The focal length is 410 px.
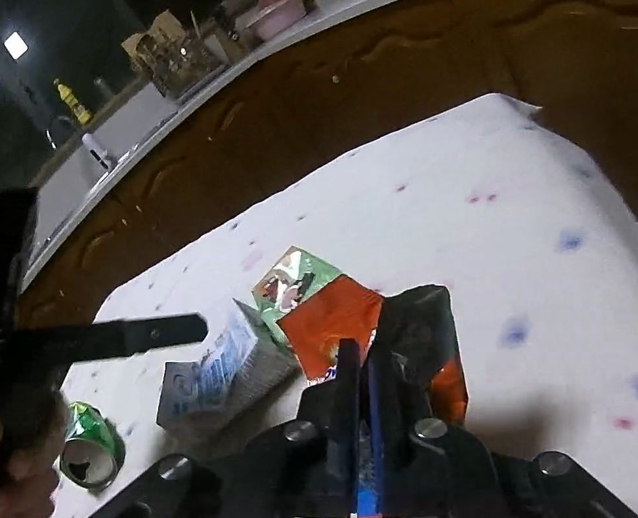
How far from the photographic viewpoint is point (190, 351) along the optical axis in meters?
0.357

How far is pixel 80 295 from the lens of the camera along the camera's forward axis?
128.2cm

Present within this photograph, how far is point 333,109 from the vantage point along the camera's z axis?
4.121 feet

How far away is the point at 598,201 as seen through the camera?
20.8 cm

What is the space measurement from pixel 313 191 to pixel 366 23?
0.654 metres

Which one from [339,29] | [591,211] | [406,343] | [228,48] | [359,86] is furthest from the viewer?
[228,48]

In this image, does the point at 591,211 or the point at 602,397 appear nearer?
the point at 602,397

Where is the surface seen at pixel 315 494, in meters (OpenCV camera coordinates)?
(-0.002, 0.047, 0.070)

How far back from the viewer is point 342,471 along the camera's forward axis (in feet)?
0.247

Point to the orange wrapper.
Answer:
[333, 330]

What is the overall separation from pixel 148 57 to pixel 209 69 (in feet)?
0.959

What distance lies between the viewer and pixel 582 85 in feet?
1.808

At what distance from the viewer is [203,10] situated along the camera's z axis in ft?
5.170

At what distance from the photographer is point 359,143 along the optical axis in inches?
51.07

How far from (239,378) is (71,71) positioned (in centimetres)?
206.3

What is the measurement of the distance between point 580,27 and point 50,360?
29.83 inches

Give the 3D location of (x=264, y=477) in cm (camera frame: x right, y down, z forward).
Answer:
(-1.1, 4.2, 6.9)

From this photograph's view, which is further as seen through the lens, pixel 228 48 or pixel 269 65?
pixel 228 48

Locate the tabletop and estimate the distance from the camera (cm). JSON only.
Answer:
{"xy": [513, 248], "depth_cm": 22.1}
